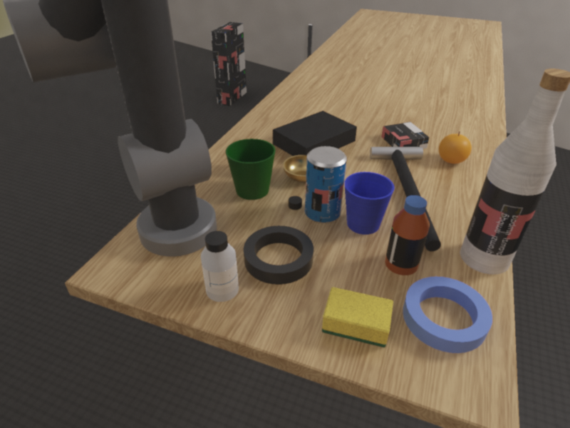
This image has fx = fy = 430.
Between the can @ (324, 184) and the bottle @ (515, 182), the one that lies farther from the camera is the can.
Looking through the camera, pixel (431, 341) is about 551 millimetres away.
Of the hammer @ (407, 180) and pixel (222, 278), the one farther from the camera is the hammer @ (407, 180).
The camera's distance to pixel (547, 192) comes out to 2341 millimetres.
